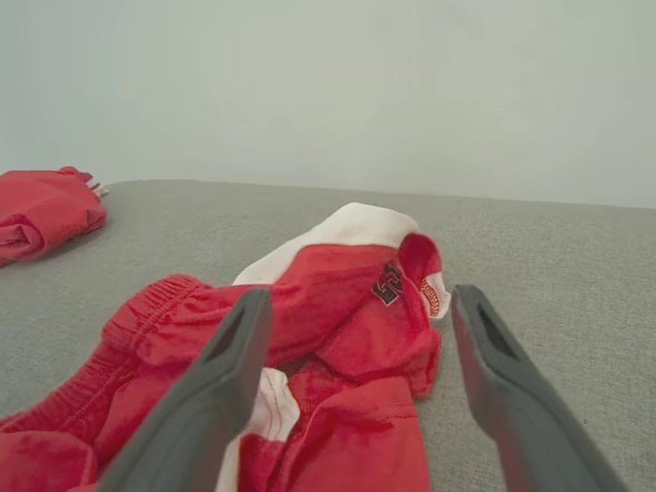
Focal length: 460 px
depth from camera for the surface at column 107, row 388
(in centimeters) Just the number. 21.7
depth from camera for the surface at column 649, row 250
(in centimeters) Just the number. 29.7
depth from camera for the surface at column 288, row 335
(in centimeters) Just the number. 21.0
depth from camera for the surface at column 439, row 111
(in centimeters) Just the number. 58.9
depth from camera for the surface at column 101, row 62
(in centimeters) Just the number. 81.6
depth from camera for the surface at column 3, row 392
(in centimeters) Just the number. 29.6
